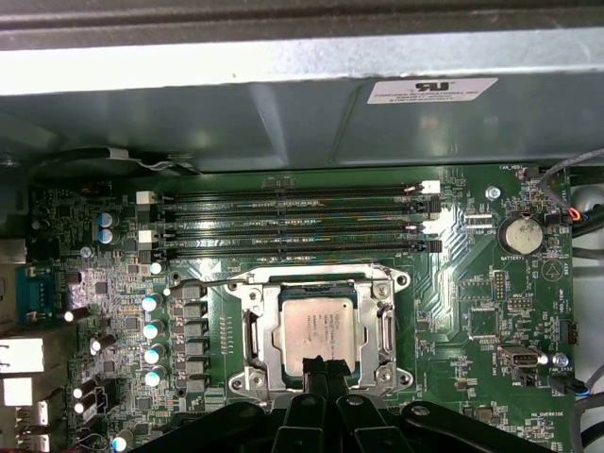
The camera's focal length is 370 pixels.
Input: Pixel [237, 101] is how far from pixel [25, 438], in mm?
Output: 213 mm
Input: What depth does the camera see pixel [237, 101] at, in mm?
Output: 110 mm
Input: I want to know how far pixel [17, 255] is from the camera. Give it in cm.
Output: 18.5 cm
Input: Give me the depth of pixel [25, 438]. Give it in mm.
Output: 196 mm
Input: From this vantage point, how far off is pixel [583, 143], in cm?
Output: 16.8 cm
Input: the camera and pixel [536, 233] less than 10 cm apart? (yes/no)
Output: no
